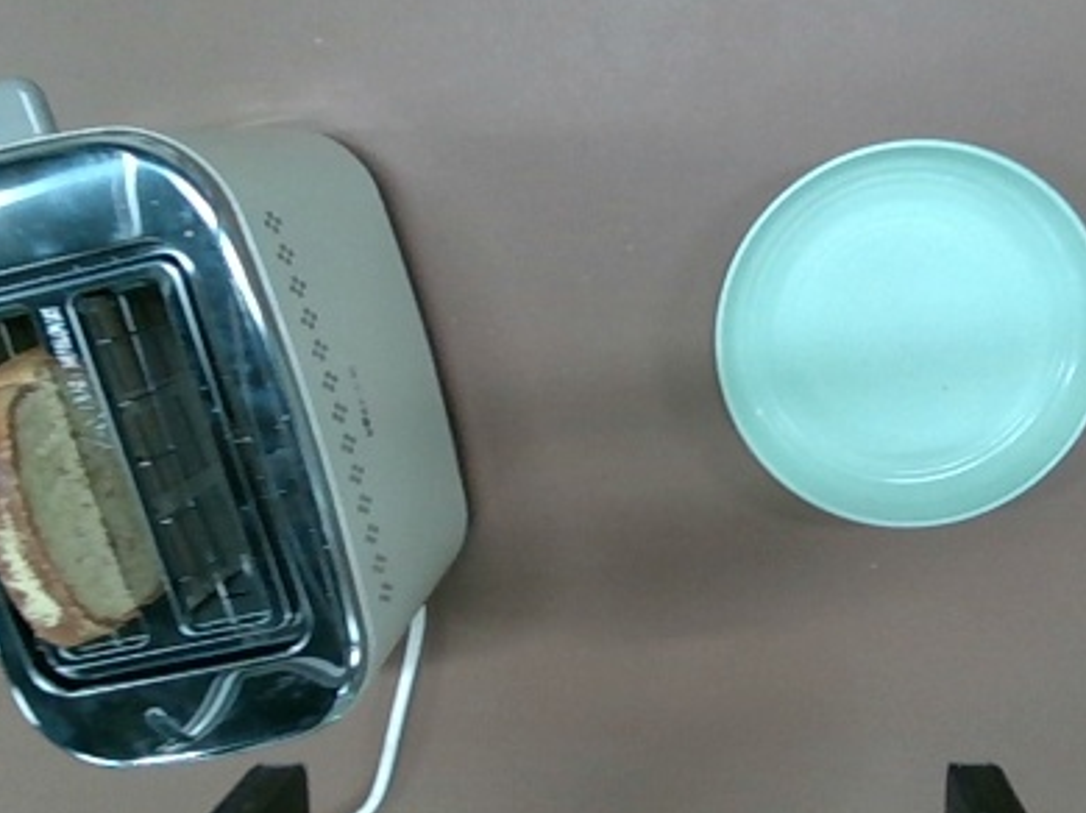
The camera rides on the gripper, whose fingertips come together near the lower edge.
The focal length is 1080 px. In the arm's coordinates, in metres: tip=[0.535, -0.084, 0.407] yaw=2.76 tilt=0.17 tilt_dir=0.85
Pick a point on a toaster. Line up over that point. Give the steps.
Toaster: at (210, 277)
Where the gripper would land: (723, 307)
Error right in the image: about -0.179 m
Error up in the image: about 0.043 m
Image right, in the arm's axes = (cos(yaw), sin(yaw)) = (cos(2.76), sin(2.76)) = (-0.928, 0.372)
Image up, in the arm's axes = (-sin(yaw), cos(yaw)) = (-0.372, -0.928)
Move = error right * image right + error up * image up = -0.179 * (-0.928, 0.372) + 0.043 * (-0.372, -0.928) = (0.150, -0.106) m
Goal = tip + move = (0.535, -0.084) + (0.150, -0.106) = (0.685, -0.190) m
Length of the move = sqrt(0.150^2 + (-0.106)^2) = 0.184 m
Lined up before the move (within 0.02 m)? 0.184 >= 0.02, so no
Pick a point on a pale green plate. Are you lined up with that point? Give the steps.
Pale green plate: at (917, 299)
Where the gripper would land: (723, 307)
Error right in the image: about 0.100 m
Error up in the image: about -0.001 m
Image right, in the arm's axes = (cos(yaw), sin(yaw)) = (cos(2.76), sin(2.76)) = (-0.928, 0.372)
Image up, in the arm's axes = (-sin(yaw), cos(yaw)) = (-0.372, -0.928)
Move = error right * image right + error up * image up = 0.100 * (-0.928, 0.372) + (-0.001) * (-0.372, -0.928) = (-0.092, 0.038) m
Goal = tip + move = (0.535, -0.084) + (-0.092, 0.038) = (0.443, -0.046) m
Length of the move = sqrt((-0.092)^2 + 0.038^2) = 0.100 m
Lined up (within 0.02 m)? 0.100 >= 0.02, so no
